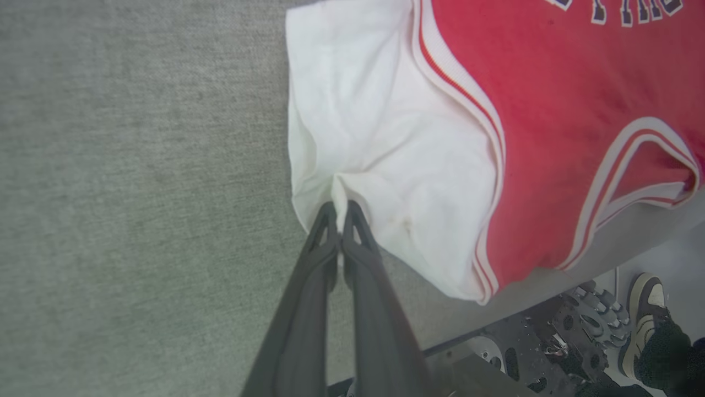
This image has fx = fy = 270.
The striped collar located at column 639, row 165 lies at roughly 0.170 m from the camera.
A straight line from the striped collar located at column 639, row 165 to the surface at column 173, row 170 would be 0.267 m long.
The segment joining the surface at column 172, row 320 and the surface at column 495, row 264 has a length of 0.153 m.
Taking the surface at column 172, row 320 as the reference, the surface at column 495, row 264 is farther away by 0.038 m.
